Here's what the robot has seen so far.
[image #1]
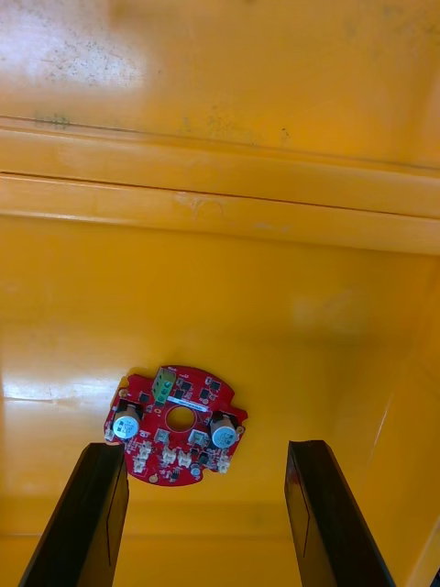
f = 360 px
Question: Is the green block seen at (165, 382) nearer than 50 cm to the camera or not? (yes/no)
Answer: Yes.

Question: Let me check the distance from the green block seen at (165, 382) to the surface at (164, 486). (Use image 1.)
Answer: 10.0 cm.

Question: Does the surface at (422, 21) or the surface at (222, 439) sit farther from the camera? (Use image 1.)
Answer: The surface at (222, 439).

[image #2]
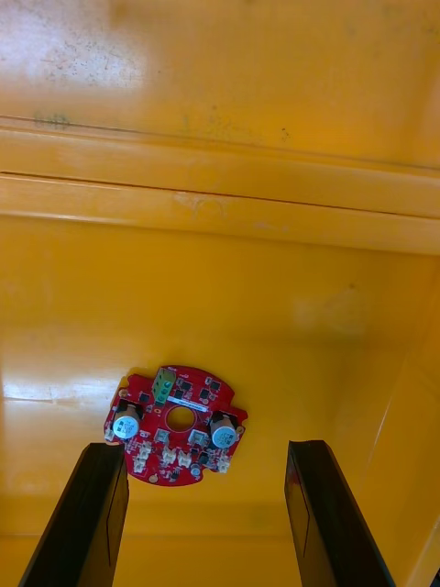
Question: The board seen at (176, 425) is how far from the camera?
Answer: 24.6 cm.

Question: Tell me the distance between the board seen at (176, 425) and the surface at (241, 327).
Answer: 8.3 cm.

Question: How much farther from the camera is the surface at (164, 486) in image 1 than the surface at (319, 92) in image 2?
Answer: 9.1 cm.

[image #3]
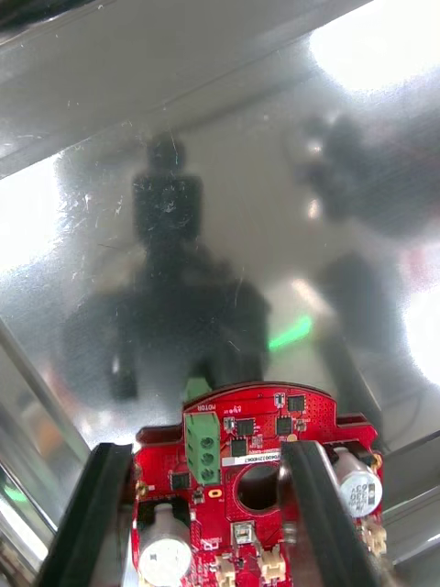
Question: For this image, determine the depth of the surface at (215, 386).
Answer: 12.2 cm.

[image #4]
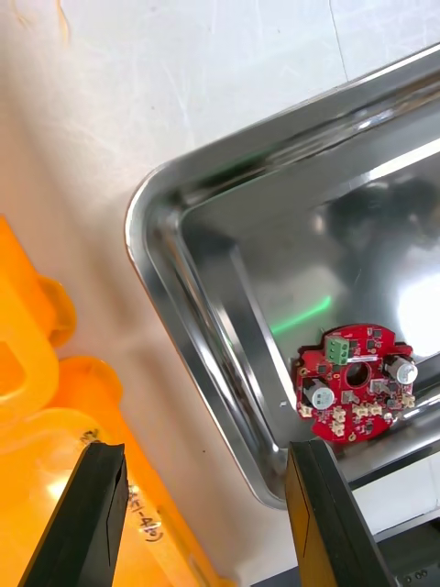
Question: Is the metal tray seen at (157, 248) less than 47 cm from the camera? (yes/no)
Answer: Yes.

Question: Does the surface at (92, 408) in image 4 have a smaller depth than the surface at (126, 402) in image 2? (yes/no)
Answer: Yes.

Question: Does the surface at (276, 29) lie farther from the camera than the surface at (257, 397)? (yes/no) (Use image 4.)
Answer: No.

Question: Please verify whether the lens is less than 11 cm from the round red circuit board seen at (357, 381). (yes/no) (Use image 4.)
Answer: No.

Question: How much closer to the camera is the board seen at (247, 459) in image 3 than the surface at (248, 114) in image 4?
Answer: 8.1 cm.

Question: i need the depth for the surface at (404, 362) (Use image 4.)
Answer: 24.3 cm.

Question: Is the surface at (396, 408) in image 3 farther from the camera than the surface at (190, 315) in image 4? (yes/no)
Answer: No.

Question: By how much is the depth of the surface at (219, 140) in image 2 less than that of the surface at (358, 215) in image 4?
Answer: 4.0 cm.

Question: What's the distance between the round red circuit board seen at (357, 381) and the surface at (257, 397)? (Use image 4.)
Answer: 7.4 cm.

